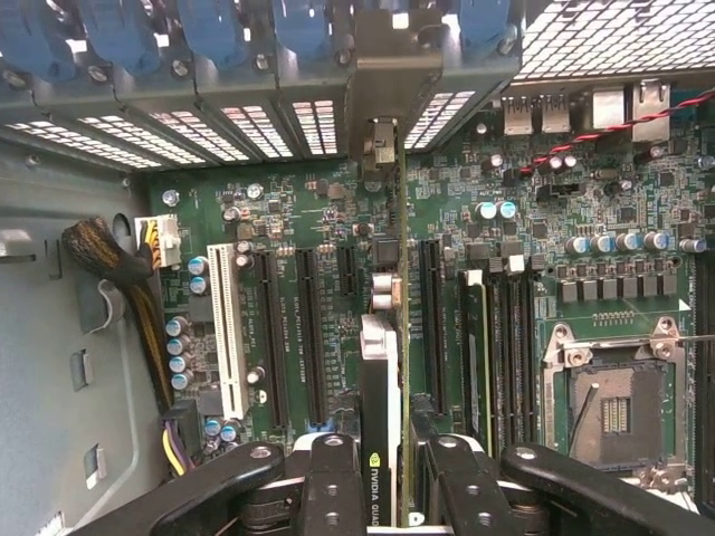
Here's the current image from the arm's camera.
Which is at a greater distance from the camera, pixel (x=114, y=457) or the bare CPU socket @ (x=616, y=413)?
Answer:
That's the bare CPU socket @ (x=616, y=413).
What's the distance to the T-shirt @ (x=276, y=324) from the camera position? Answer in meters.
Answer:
I can't see the T-shirt here.
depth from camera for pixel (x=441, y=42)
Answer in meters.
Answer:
Pixel (x=441, y=42) sits about 0.108 m away.
